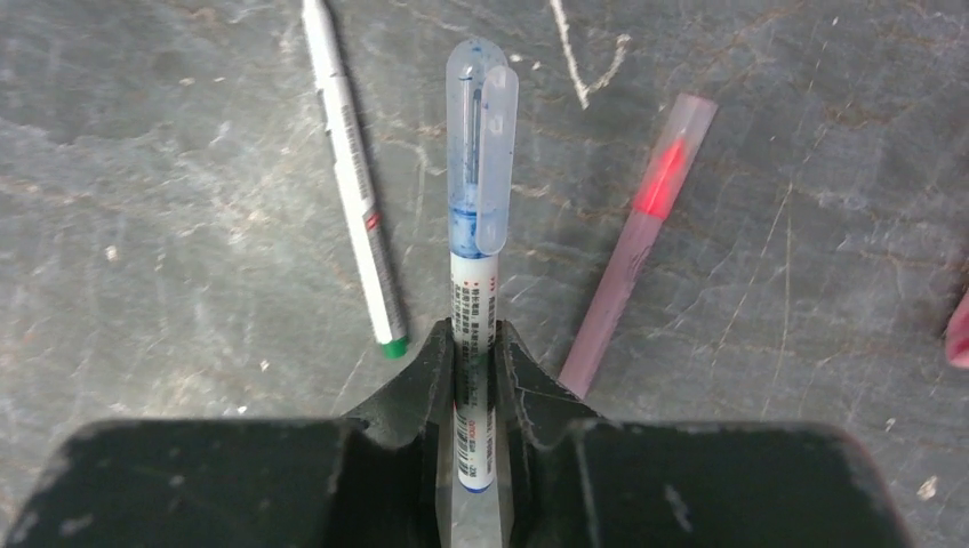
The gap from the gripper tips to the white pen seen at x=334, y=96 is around 3.5 inches.
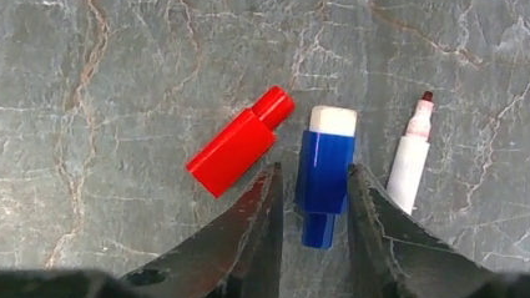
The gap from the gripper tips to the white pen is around 1.2 inches.
